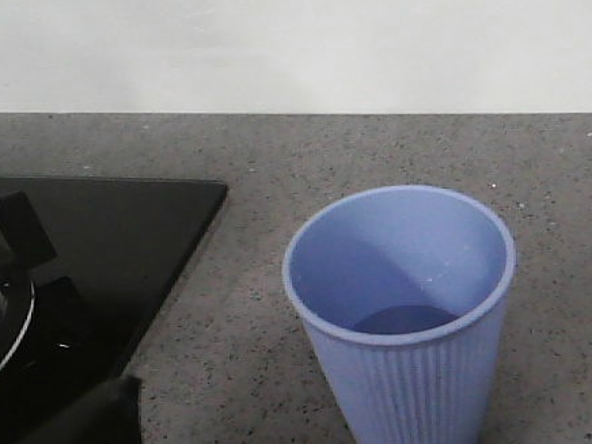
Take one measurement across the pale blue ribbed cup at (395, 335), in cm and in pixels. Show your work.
Physical span ≈ 7.1 cm
Endpoints: (323, 369), (510, 284)
Span in the image = sqrt((510 - 323)^2 + (369 - 284)^2) = 205 px
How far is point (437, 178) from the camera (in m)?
0.449
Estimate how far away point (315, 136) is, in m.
0.505
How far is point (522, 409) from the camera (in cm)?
30.5
